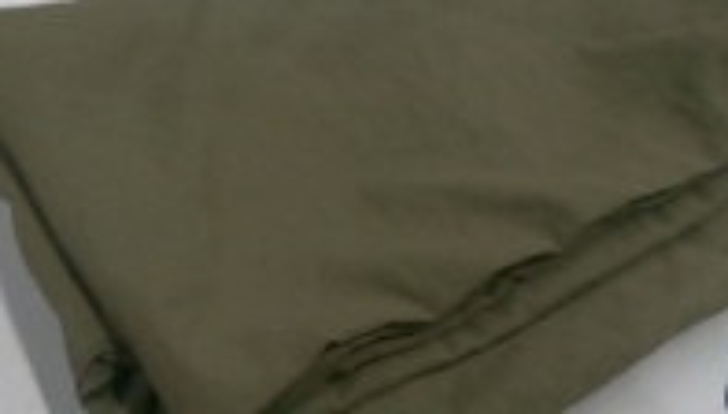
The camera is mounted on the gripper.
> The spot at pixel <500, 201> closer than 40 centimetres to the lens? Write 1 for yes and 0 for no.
1
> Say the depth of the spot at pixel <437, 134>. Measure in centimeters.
approx. 23.1 centimetres
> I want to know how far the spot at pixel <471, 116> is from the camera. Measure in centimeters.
approx. 23.5 centimetres
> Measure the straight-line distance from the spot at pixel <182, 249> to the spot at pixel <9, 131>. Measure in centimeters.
approx. 5.5 centimetres
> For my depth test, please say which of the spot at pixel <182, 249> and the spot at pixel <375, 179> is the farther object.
the spot at pixel <375, 179>
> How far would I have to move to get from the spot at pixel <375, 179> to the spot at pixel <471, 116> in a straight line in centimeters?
approx. 3.7 centimetres
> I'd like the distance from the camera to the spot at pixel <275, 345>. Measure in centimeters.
approx. 16.8 centimetres
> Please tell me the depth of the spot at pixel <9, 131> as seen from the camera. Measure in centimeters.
approx. 19.1 centimetres
